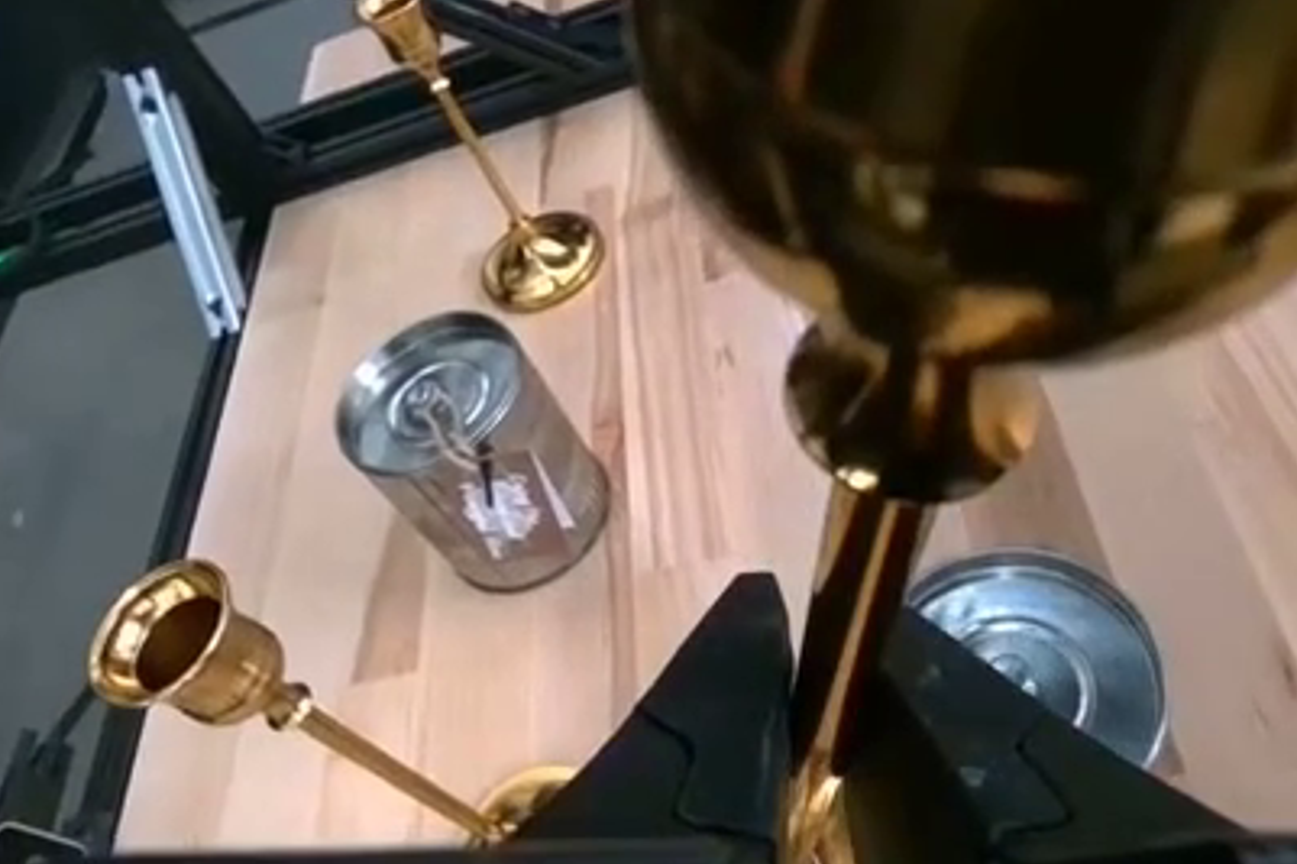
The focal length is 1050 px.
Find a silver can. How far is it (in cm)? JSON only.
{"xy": [454, 432], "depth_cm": 37.3}
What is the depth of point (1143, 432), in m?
0.394
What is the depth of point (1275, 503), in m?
0.362
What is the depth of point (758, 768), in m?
0.066
